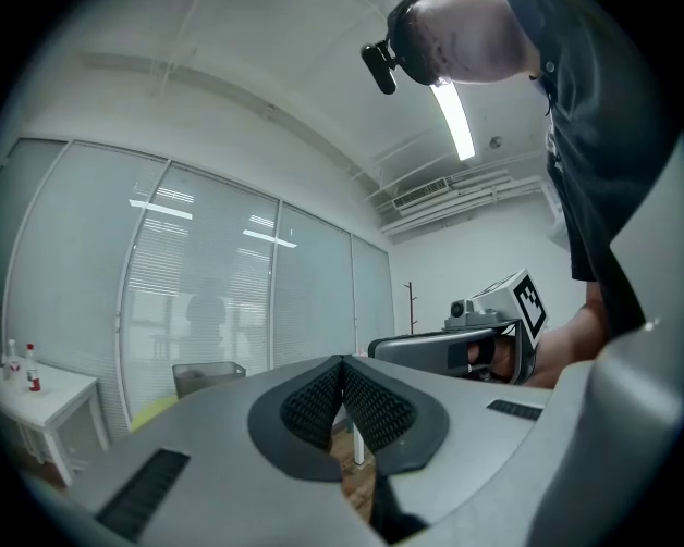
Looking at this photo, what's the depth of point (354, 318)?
2.040 metres
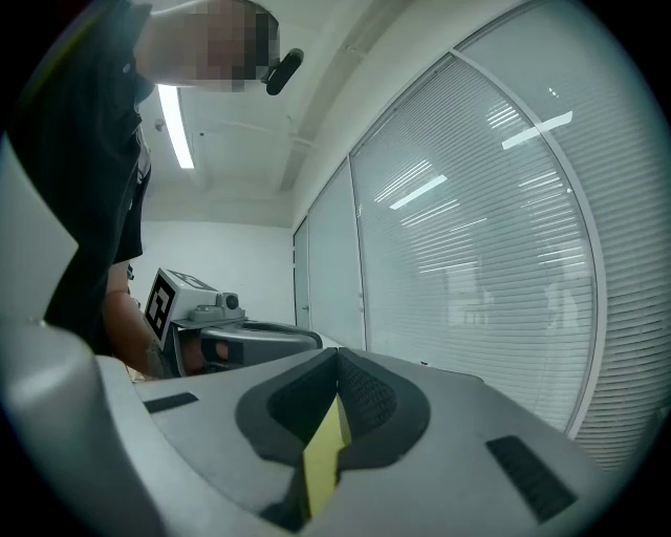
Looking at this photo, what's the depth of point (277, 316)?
2.639 metres
